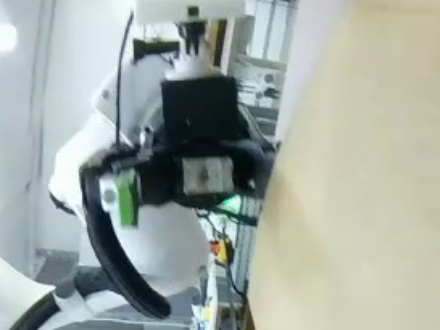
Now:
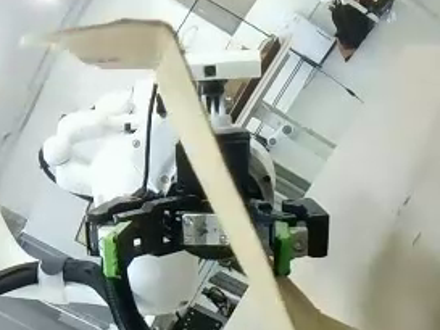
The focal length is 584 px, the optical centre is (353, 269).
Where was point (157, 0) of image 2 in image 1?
[114, 2]
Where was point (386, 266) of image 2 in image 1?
hidden
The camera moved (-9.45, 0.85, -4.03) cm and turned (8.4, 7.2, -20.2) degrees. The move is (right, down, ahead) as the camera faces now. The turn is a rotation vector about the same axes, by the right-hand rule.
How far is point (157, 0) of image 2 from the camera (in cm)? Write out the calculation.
Match in image 1: (114, 2)
Lens distortion: too large to triangulate
Depth ≈ 500.2 cm
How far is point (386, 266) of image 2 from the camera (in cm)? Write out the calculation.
Match in image 1: hidden, so can't triangulate
Depth ≈ 52.5 cm
